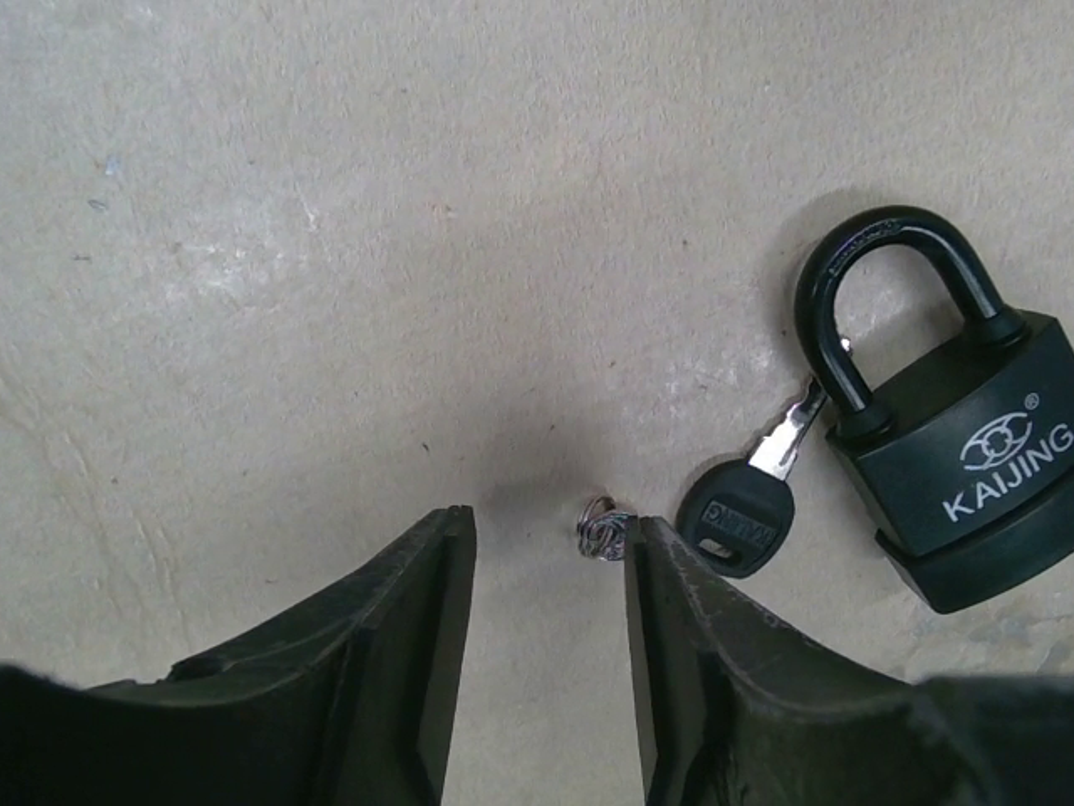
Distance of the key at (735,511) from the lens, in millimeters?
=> 171 millimeters.
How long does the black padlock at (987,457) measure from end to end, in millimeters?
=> 88 millimeters.
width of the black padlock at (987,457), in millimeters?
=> 52 millimeters.
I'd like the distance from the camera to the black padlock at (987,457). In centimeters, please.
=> 15.1 centimeters.
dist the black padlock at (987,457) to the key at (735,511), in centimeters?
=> 5.5 centimeters.
